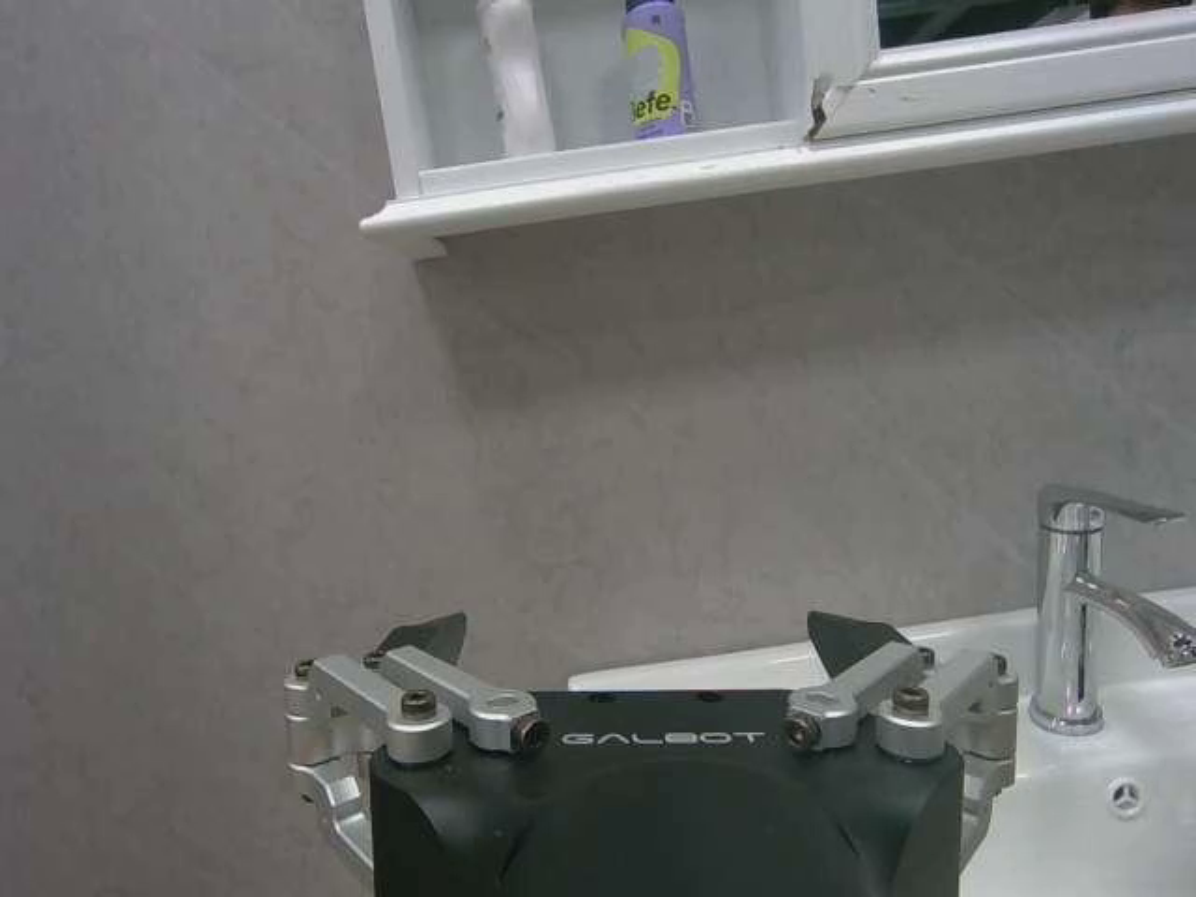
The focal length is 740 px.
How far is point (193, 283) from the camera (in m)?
0.59
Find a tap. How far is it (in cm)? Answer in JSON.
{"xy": [1066, 705], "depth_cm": 57.3}
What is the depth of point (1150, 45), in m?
0.47
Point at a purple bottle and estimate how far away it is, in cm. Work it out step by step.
Location: (654, 27)
Endpoints: (631, 70), (689, 63)
Apparent size = √((689 - 631)² + (70 - 63)²) = 58 px
Real size ≈ 4.0 cm
Distance from the camera = focal length × real size / apparent size = 740 × 4.0 / 58 = 51.0 cm
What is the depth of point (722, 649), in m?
0.64
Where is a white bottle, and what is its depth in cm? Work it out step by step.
Location: (509, 27)
Endpoints: (493, 80), (541, 71)
Apparent size = √((541 - 493)² + (80 - 71)²) = 49 px
Real size ≈ 3.4 cm
Distance from the camera = focal length × real size / apparent size = 740 × 3.4 / 49 = 51.3 cm
